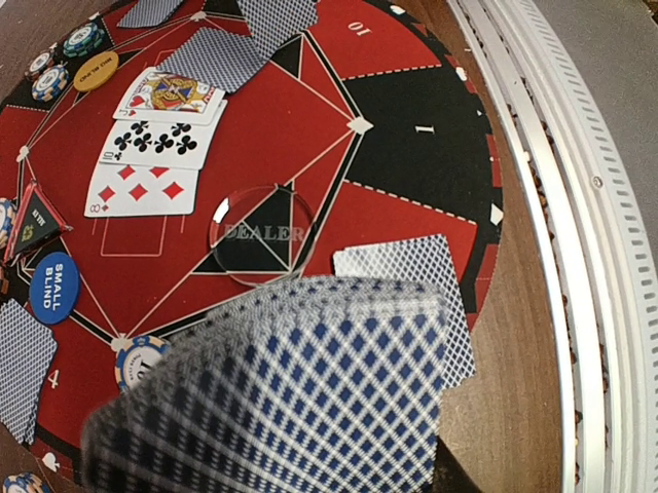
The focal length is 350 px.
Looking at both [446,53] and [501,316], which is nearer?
[501,316]

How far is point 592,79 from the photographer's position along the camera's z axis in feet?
0.863

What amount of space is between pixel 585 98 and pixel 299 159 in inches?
11.13

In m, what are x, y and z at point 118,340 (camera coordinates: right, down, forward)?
(-0.130, 0.050, 0.172)

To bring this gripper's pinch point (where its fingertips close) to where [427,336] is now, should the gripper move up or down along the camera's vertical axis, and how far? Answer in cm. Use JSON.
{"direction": "up", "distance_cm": 4.0}

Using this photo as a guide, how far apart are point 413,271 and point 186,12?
0.314 m

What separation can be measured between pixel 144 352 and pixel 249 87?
19.1 centimetres

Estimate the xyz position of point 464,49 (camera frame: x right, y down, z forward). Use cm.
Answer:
(11.2, -18.5, 25.7)

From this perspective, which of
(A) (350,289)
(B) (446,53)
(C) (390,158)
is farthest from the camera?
(B) (446,53)

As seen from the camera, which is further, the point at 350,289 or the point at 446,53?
the point at 446,53

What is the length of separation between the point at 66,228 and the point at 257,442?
0.746 feet

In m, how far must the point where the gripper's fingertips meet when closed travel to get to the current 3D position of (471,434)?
0.120

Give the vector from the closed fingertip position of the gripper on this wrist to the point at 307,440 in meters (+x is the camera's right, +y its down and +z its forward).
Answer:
(-0.006, -0.023, -0.042)

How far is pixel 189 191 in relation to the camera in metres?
0.199

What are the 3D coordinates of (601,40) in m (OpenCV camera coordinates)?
(0.338, -0.277, 0.294)

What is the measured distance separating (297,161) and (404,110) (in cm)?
8.7

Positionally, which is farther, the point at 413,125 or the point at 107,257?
the point at 413,125

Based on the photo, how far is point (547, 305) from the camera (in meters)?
0.196

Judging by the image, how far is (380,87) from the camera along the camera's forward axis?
0.233m

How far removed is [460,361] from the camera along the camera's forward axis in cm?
17.7

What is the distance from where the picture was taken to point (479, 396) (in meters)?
0.178

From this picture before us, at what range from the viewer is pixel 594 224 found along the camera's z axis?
213 mm

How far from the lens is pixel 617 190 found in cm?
22.4

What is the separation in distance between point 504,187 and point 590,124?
0.138m

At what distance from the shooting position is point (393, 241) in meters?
0.199

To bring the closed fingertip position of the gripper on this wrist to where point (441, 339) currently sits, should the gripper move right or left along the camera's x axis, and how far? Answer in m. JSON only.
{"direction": "right", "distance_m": 0.016}

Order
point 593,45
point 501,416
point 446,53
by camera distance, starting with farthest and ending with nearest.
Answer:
point 593,45 → point 446,53 → point 501,416
